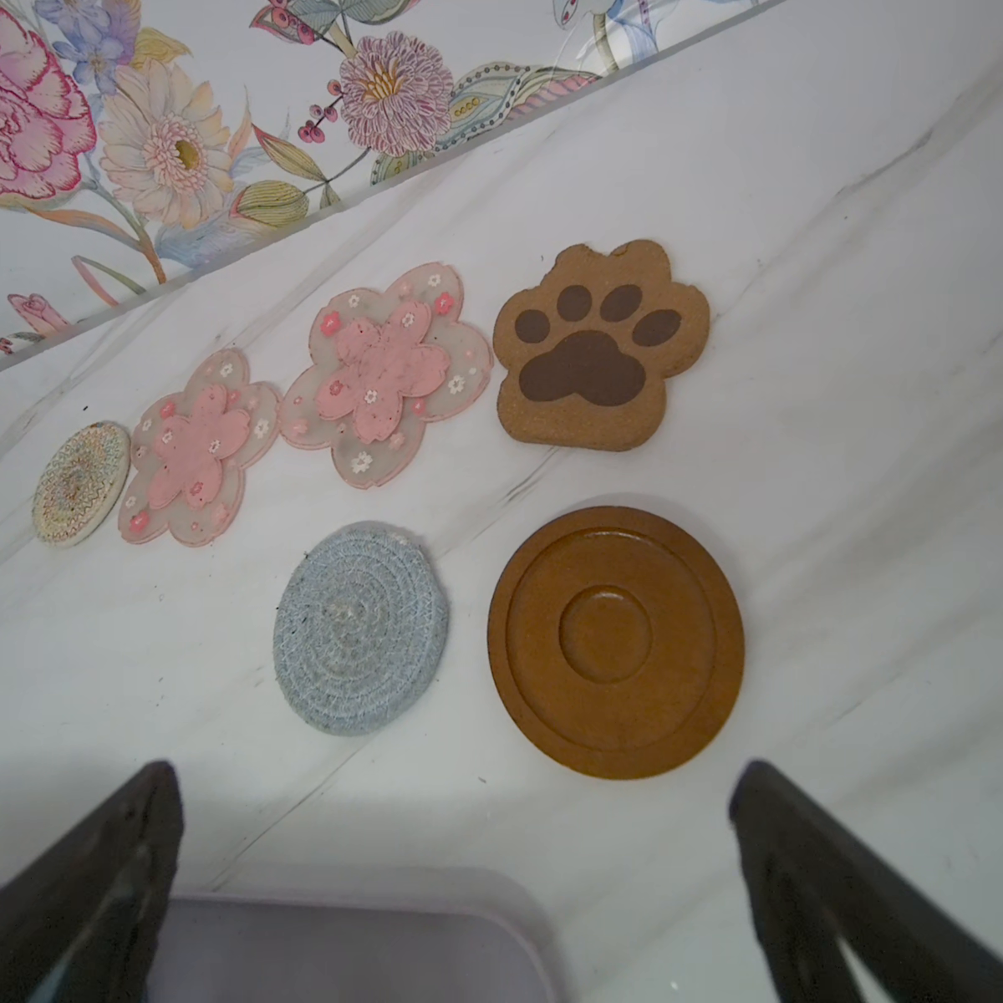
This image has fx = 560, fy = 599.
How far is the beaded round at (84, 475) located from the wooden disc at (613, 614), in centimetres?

Around 43.5 centimetres

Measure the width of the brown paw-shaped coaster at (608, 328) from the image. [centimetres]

Around 11.5 centimetres

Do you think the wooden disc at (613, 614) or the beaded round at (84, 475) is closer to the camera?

The wooden disc

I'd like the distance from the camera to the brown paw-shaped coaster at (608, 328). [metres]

Around 0.306 metres

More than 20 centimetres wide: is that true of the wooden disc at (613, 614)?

No

